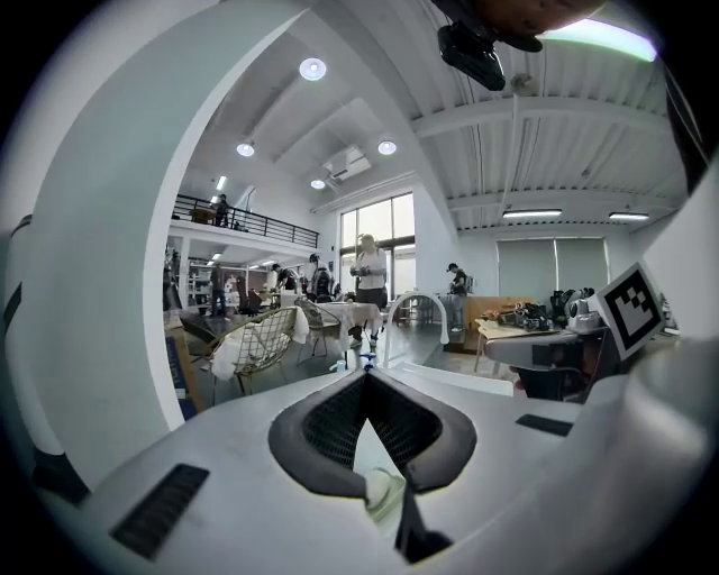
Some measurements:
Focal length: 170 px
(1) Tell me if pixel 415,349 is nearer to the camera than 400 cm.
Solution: yes
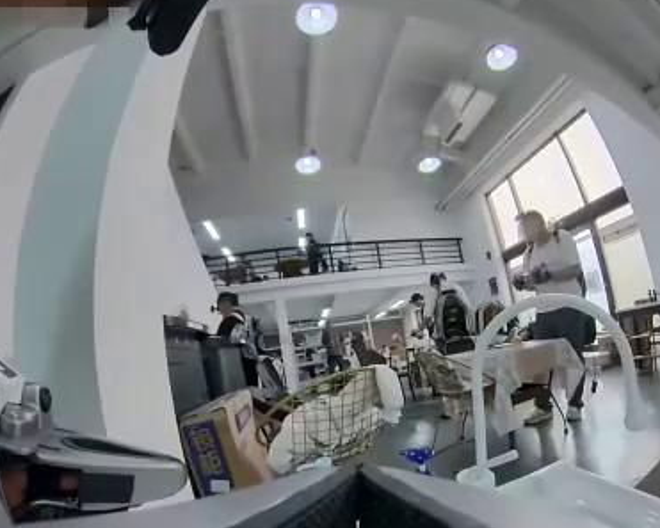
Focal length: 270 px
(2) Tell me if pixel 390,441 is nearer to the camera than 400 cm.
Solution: yes
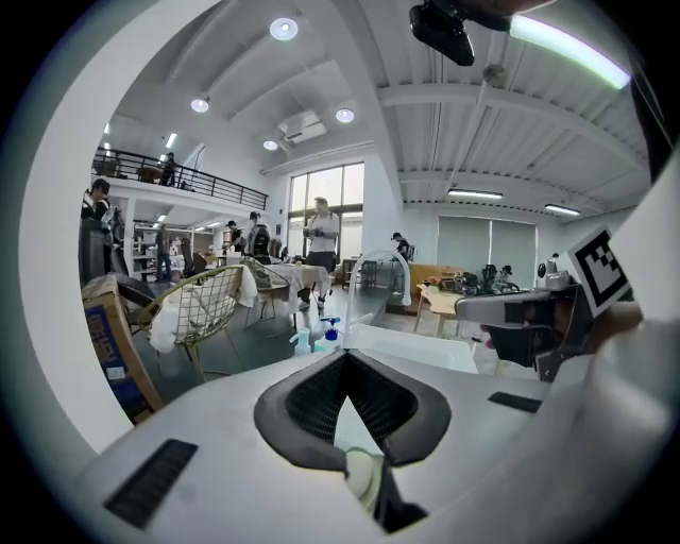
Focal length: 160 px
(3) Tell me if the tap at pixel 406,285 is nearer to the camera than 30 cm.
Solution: no
